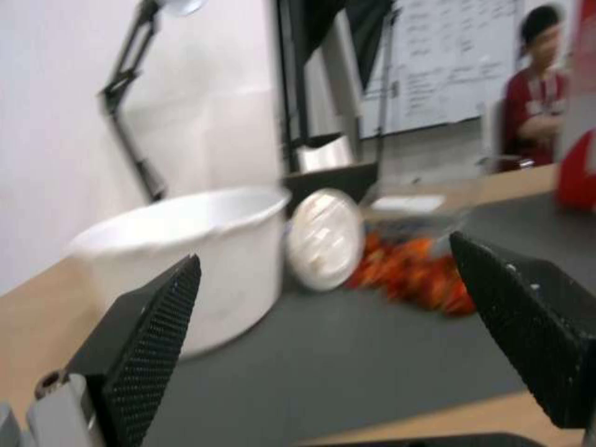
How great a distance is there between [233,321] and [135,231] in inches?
7.76

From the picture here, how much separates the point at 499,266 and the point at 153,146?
780 millimetres

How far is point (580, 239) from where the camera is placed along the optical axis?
393 millimetres

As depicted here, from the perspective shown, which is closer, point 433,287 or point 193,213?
point 433,287

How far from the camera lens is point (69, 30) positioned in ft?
2.192

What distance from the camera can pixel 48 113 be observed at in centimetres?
69.6

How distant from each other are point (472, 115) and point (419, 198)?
2.520 meters

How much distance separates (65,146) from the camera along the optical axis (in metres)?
0.714

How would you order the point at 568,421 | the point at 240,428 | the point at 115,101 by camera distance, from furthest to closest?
the point at 115,101, the point at 240,428, the point at 568,421

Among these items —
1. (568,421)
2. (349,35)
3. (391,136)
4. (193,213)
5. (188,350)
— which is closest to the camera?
(568,421)

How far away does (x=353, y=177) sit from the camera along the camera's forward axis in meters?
0.683

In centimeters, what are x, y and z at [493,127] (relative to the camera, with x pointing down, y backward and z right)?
(-47.7, -194.1, 127.3)

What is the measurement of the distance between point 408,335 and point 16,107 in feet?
2.940

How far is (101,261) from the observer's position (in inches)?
9.36

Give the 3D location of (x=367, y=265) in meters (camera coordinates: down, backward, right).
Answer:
(0.037, -0.373, 0.086)

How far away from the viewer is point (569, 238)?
0.402 m

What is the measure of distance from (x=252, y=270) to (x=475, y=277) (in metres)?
0.215

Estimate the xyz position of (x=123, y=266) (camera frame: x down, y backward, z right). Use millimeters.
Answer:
(24, -237, -138)

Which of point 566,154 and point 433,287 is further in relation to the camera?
point 566,154

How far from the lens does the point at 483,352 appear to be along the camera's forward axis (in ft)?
0.767

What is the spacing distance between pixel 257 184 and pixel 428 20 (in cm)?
236.1

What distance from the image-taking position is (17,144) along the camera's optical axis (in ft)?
2.296
